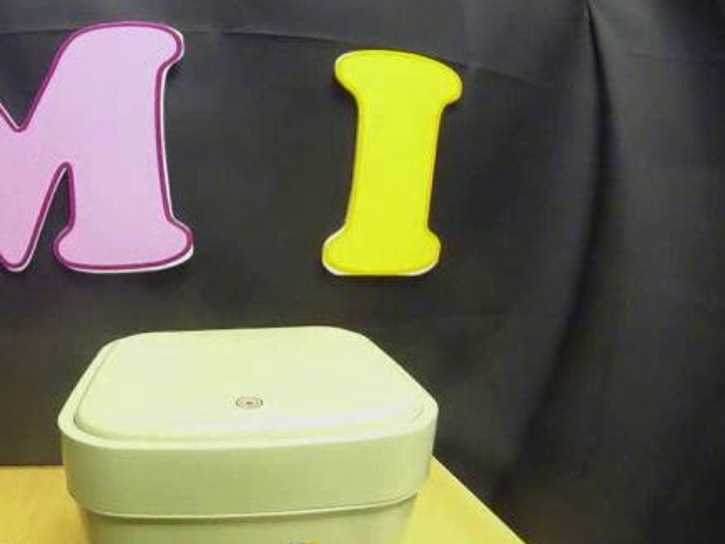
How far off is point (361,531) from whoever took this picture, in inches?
Close to 9.7in.
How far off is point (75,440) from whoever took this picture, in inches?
Close to 8.1in.
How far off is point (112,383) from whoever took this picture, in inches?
Close to 10.6in.
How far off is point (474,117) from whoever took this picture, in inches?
Close to 25.3in.
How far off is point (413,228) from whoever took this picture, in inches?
Close to 25.7in.
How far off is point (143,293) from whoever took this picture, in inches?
Close to 21.7in.
